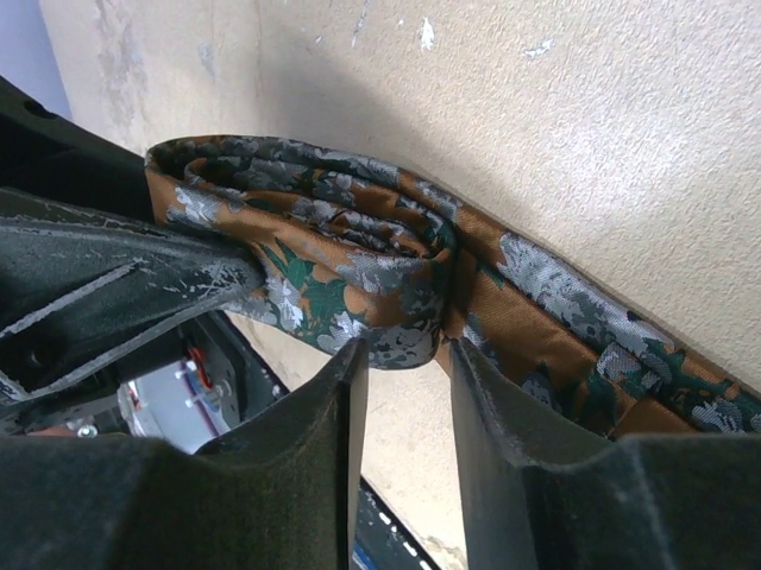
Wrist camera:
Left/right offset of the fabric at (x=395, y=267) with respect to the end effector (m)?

Left 0.003 meters.

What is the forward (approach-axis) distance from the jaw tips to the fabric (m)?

About 0.008 meters.

